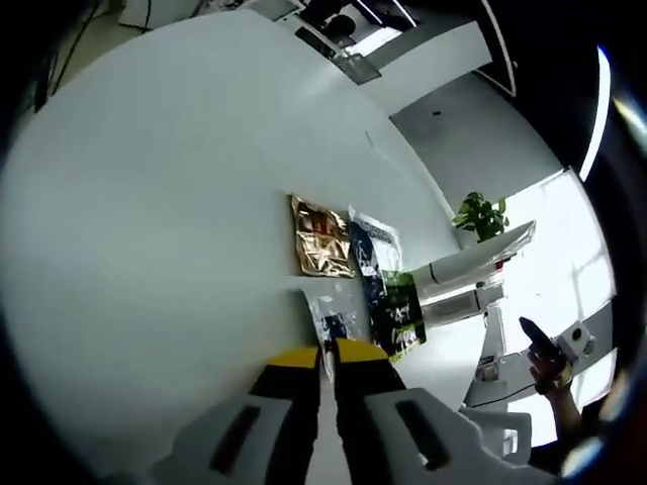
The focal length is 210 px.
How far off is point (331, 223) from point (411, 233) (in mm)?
226

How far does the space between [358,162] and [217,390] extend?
308 millimetres

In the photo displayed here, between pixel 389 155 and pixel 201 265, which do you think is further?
pixel 389 155

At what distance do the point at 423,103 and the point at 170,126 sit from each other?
395.3 cm

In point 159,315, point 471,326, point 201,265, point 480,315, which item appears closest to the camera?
point 159,315

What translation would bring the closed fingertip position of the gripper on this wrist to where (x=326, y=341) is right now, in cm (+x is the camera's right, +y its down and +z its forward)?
(0.2, 1.2, 0.1)

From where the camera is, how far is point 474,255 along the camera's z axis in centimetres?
21.2

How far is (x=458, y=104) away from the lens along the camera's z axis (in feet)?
7.838

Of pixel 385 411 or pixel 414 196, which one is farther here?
pixel 414 196

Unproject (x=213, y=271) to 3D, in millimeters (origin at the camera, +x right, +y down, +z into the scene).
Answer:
(-58, 15, 97)

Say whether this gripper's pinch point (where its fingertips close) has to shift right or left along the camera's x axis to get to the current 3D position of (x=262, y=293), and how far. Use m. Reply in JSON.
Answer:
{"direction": "left", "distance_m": 0.034}

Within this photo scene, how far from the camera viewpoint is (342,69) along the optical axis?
5.248ft

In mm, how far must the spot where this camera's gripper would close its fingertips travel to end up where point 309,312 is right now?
13

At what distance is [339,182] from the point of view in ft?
0.749

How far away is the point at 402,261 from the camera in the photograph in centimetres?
27.0

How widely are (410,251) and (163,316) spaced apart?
317mm

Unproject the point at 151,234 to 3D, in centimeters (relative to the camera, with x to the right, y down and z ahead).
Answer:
(-8.5, -0.4, 7.7)

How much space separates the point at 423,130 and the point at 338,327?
139.29 inches

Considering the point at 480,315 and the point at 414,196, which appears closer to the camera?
the point at 414,196

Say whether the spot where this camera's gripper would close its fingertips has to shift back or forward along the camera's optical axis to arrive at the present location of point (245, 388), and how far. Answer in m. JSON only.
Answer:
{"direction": "back", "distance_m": 0.043}

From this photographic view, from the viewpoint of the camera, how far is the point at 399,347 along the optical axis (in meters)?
0.185

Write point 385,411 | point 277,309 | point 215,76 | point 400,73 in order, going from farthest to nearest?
point 400,73
point 215,76
point 277,309
point 385,411

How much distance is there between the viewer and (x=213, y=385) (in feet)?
0.235

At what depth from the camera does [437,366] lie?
0.813ft

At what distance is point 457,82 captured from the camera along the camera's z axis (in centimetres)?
241.5

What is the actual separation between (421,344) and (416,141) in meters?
3.369

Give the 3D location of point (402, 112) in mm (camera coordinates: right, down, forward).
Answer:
(1311, -2260, 3050)
